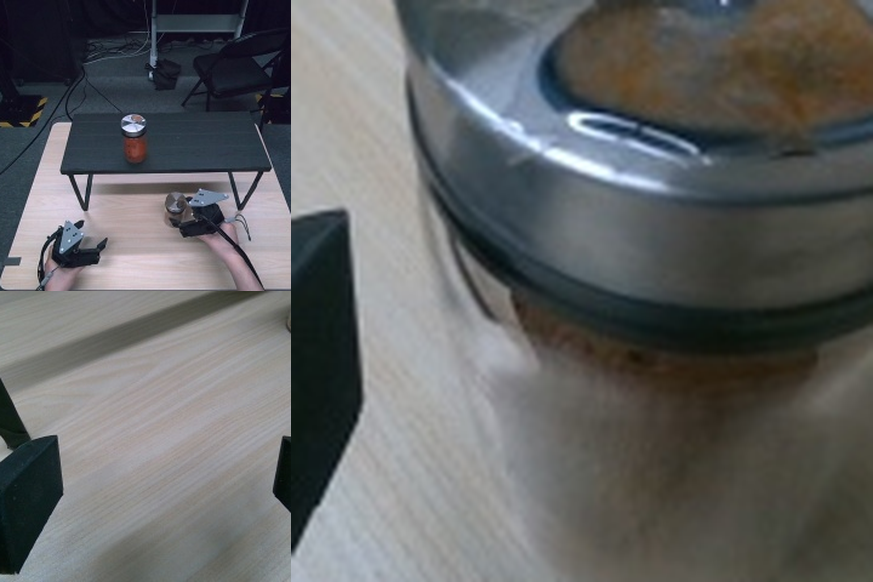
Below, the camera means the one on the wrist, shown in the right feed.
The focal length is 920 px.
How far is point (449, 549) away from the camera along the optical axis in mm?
164

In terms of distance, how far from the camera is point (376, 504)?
169 millimetres

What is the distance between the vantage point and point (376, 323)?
0.19m

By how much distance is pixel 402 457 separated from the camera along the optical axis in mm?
174

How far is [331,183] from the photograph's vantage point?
21.0 centimetres

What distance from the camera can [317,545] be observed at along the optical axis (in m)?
0.17

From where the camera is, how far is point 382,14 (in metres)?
0.24

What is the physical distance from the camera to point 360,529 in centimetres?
16.6

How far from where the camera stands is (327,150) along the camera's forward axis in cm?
21.6
